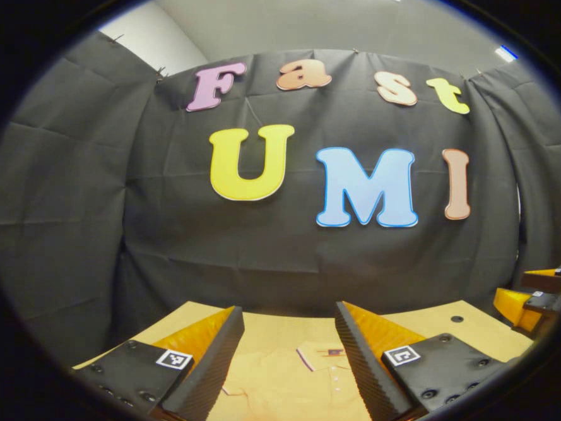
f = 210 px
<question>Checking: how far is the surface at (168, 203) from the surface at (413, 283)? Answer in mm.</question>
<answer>About 1120 mm.</answer>
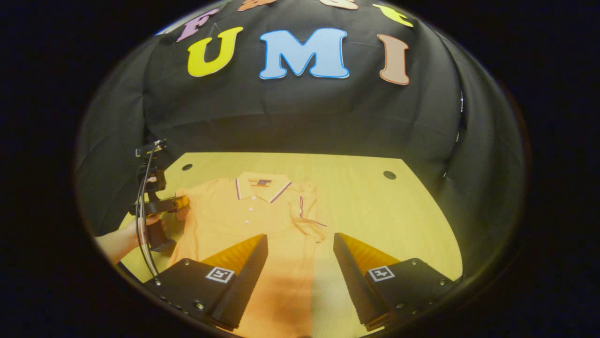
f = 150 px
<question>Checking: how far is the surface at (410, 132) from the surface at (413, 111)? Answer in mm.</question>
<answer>About 116 mm.</answer>
